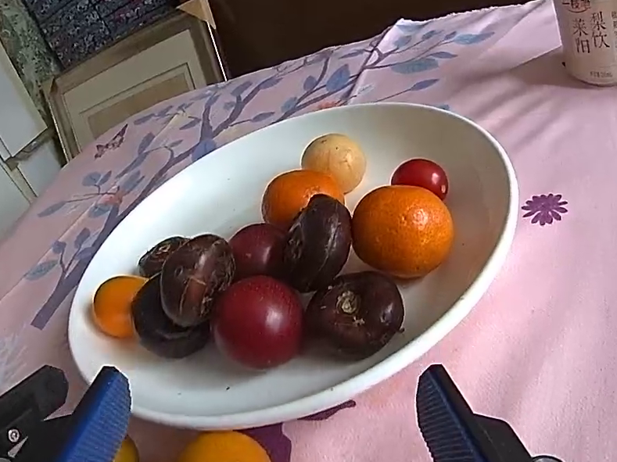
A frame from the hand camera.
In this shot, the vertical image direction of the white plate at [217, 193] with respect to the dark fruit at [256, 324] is up.
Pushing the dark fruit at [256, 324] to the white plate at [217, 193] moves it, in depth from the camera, farther
